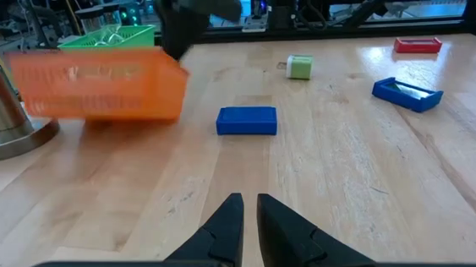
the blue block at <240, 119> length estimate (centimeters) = 6
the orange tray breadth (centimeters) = 6
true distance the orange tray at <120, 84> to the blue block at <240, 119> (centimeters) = 12
